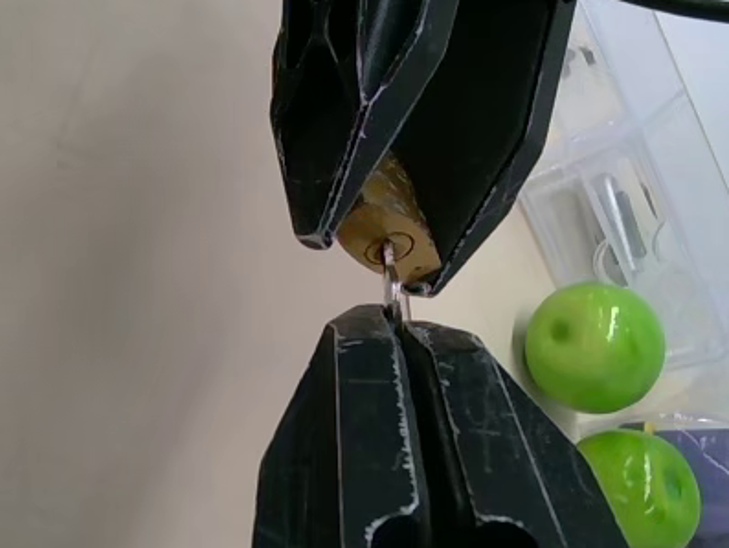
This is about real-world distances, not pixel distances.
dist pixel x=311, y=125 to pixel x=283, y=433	4.6 cm
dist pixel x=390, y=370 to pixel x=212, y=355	18.0 cm
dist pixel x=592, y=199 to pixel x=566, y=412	14.1 cm
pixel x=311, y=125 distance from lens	10.0 cm
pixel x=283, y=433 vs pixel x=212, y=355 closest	pixel x=283, y=433
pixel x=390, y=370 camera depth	7.4 cm
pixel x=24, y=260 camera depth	20.4 cm
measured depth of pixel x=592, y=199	47.6 cm
